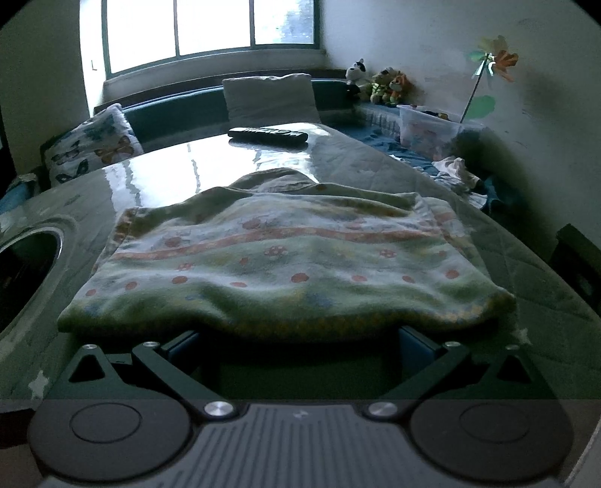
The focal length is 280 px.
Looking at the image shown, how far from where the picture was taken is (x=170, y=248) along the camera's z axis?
178 millimetres

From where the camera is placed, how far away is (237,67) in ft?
6.52

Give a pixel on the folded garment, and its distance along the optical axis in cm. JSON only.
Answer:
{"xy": [285, 262], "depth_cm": 15.7}

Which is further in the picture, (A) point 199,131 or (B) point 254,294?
(A) point 199,131

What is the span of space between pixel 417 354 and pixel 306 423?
0.07 metres

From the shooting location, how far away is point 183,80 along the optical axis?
73.73 inches

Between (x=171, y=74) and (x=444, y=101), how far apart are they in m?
2.11

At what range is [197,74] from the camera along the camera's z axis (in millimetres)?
1891

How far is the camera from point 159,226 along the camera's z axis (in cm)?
20.8

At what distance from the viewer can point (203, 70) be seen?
74.48 inches

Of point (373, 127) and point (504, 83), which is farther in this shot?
point (373, 127)

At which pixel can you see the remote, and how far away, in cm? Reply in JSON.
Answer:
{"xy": [269, 136], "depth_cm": 46.1}

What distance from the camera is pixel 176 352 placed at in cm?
10.0

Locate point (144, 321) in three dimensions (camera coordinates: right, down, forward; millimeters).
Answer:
(-82, 31, 127)

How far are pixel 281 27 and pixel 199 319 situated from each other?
2897 millimetres

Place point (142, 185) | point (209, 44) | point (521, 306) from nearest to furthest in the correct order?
point (521, 306), point (142, 185), point (209, 44)

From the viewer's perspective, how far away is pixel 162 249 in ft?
0.58

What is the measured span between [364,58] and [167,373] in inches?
91.62

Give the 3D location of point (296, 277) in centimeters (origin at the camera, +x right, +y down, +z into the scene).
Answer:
(-0.3, 0.9, 14.7)
